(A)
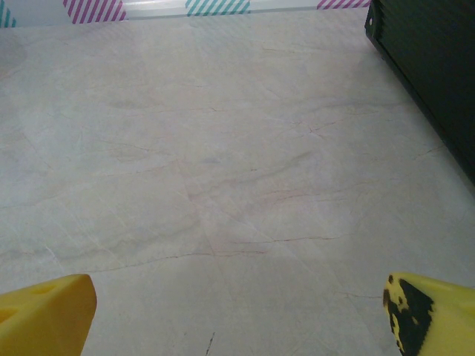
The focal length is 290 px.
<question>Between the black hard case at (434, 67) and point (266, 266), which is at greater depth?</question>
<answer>black hard case at (434, 67)</answer>
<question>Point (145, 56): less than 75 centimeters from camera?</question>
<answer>yes</answer>
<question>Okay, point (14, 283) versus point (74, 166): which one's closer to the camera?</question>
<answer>point (14, 283)</answer>
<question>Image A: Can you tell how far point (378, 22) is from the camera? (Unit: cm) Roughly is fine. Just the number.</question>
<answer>26</answer>
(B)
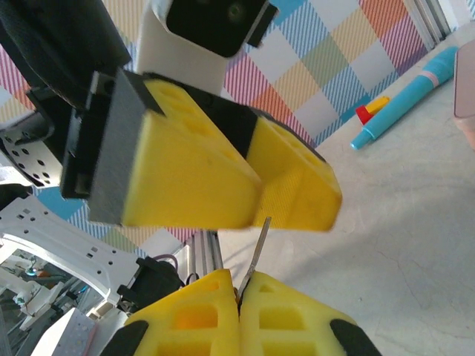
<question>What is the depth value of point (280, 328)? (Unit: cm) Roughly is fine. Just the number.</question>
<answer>7</answer>
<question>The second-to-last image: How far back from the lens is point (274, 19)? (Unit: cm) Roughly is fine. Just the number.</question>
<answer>36</answer>
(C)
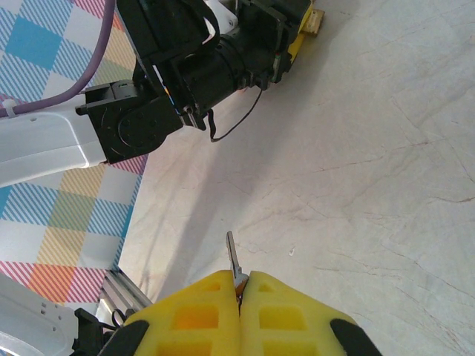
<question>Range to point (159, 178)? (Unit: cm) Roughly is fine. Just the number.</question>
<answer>64</answer>
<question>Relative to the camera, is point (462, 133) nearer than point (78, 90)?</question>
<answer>yes</answer>
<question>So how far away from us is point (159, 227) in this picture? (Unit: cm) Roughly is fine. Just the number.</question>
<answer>58</answer>
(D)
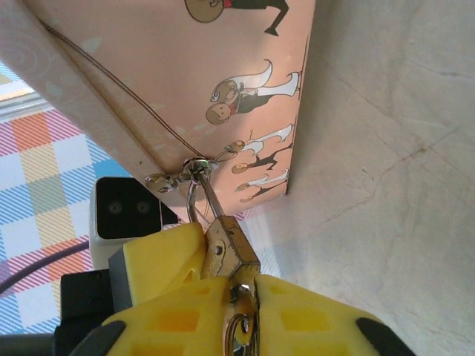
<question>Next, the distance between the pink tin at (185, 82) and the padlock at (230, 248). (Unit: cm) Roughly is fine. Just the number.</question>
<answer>6</answer>
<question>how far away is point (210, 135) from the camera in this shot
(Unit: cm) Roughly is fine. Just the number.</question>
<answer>13</answer>
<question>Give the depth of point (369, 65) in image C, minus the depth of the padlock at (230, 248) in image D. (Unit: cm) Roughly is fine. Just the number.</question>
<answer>19</answer>
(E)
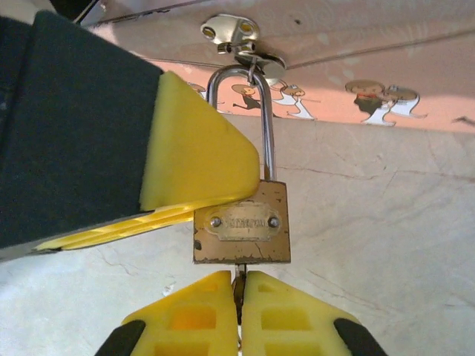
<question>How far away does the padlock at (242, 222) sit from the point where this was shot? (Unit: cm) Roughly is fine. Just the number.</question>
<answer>9</answer>
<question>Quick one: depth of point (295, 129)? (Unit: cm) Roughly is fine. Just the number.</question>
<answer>16</answer>
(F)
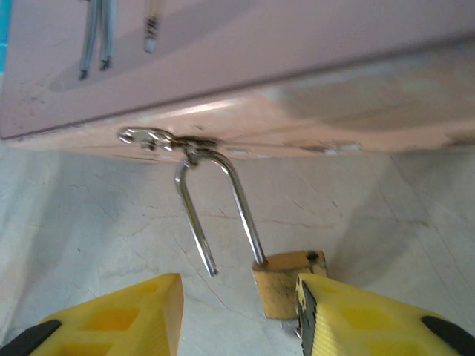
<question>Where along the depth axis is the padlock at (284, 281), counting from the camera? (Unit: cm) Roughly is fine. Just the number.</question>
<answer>12</answer>
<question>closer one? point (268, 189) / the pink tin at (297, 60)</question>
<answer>pink tin at (297, 60)</answer>
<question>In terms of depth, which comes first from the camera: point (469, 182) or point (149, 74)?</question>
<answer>point (149, 74)</answer>
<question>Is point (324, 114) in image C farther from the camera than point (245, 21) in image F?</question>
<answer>yes</answer>
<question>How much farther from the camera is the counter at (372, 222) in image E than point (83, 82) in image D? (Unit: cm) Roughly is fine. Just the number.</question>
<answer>5</answer>
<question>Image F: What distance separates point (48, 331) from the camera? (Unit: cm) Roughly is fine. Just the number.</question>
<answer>6</answer>
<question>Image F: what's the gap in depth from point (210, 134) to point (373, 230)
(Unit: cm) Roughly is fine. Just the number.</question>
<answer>3</answer>
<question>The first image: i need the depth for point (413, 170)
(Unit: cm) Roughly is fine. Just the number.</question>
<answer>20</answer>
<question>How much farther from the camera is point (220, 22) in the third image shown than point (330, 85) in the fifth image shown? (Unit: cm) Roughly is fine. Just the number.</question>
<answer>22</answer>
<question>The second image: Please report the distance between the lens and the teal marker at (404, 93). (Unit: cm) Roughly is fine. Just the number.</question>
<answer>51</answer>
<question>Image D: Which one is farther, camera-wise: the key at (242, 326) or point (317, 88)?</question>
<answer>point (317, 88)</answer>
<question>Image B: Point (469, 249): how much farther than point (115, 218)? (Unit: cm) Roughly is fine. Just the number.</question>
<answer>20</answer>
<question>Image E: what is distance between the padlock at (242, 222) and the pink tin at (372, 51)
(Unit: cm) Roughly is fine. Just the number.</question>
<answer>7</answer>
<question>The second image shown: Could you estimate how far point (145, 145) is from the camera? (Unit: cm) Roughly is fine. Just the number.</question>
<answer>8</answer>
